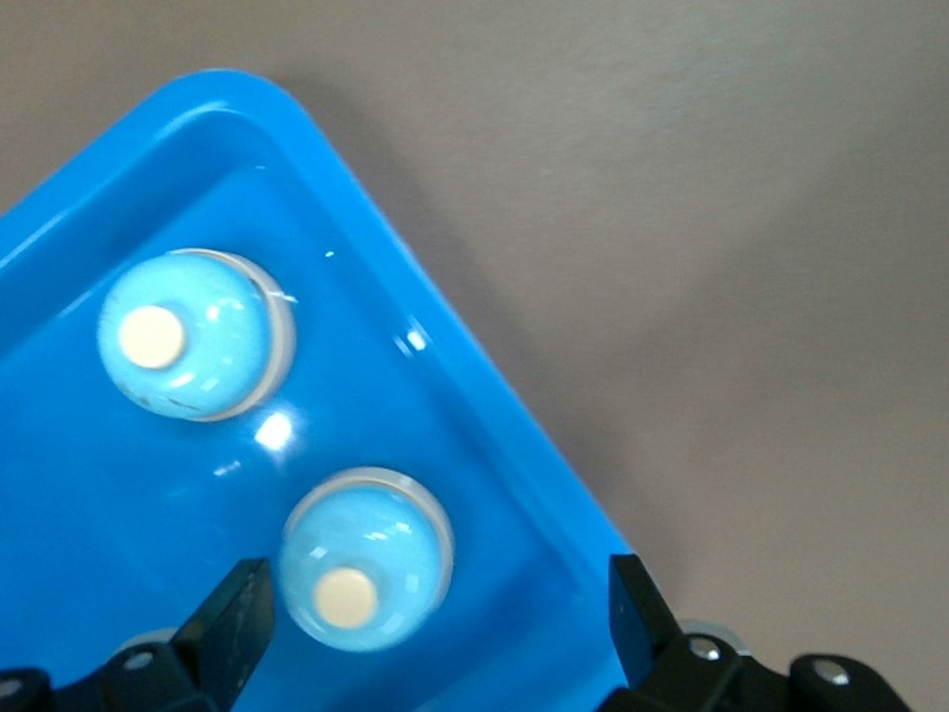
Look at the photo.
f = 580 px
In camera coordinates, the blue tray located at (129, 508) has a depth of 232mm.
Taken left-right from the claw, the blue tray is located 130mm to the left.
